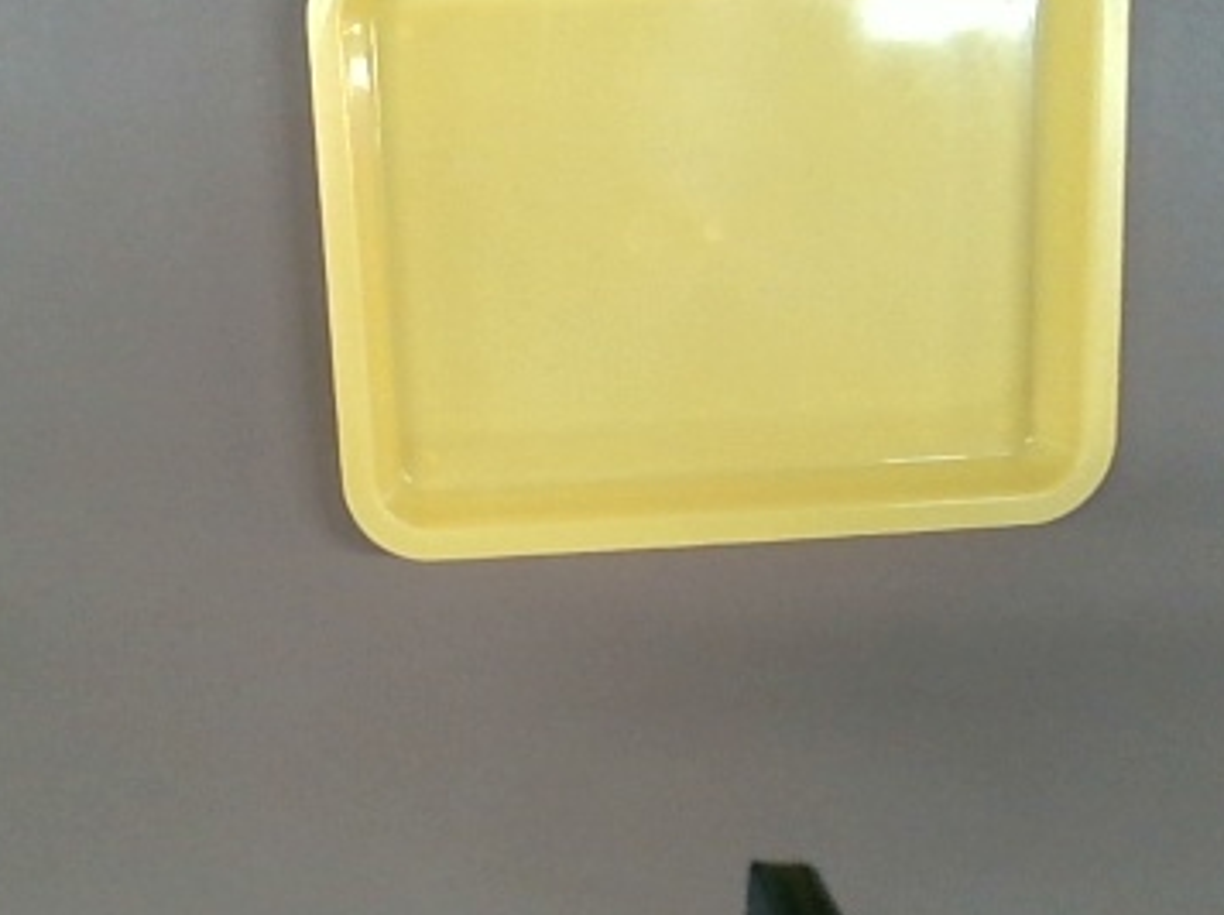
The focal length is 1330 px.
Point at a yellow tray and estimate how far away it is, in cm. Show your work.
Location: (725, 210)
Edges: (322, 248), (1123, 199)
Span in the image = sqrt((1123 - 322)^2 + (248 - 199)^2) = 802 px
Actual span: about 33.7 cm
Distance from the camera = focal length * actual span / span in the image = 1330 * 33.7 / 802 = 55.9 cm
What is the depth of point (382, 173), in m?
0.572
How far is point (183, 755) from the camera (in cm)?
61.6
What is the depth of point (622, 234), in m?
0.576
